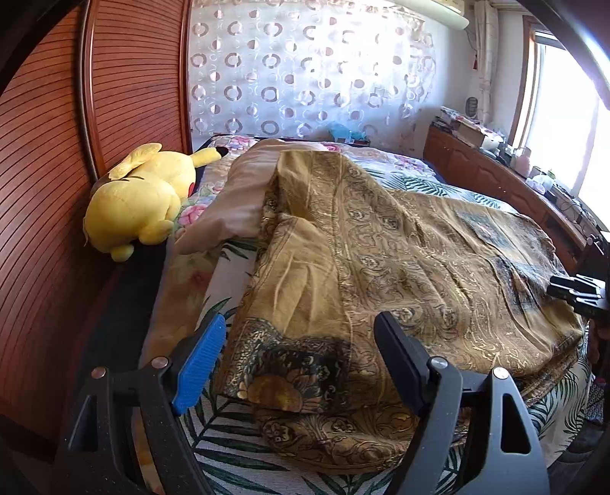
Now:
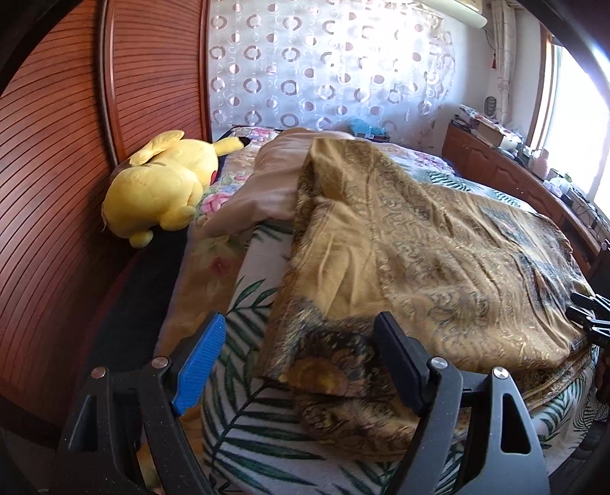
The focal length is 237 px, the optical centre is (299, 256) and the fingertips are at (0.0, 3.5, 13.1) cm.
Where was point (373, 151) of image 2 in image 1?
[342, 161]
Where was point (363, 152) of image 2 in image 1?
[331, 163]
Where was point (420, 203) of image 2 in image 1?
[389, 212]
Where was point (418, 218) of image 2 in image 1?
[387, 229]
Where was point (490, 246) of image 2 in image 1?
[465, 253]
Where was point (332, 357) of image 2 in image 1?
[288, 376]
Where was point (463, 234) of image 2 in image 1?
[435, 242]
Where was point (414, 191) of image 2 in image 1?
[383, 200]
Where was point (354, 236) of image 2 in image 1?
[316, 252]
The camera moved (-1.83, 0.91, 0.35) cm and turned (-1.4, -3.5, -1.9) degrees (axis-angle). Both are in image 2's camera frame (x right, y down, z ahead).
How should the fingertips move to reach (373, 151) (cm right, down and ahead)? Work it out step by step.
In image 1: (342, 161)
Lens distortion: too large to triangulate
Estimated depth ≈ 25.5 cm
Right of the camera ≈ 9.0 cm
Down from the camera ≈ -12.7 cm
From the fingertips = (right, down, depth) - fingertips = (9.0, -12.7, 25.5) - (0.0, 3.5, 13.1) = (9.0, -16.2, 12.4) cm
If I closed now, would that point be between the fingertips? no
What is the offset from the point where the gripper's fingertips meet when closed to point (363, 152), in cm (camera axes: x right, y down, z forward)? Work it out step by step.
In image 1: (331, 163)
Lens distortion: too large to triangulate
Estimated depth ≈ 25.3 cm
Right of the camera ≈ 7.6 cm
Down from the camera ≈ -12.3 cm
From the fingertips = (right, down, depth) - fingertips = (7.6, -12.3, 25.3) - (0.0, 3.5, 13.1) = (7.6, -15.8, 12.2) cm
If I closed now, would that point be between the fingertips? no
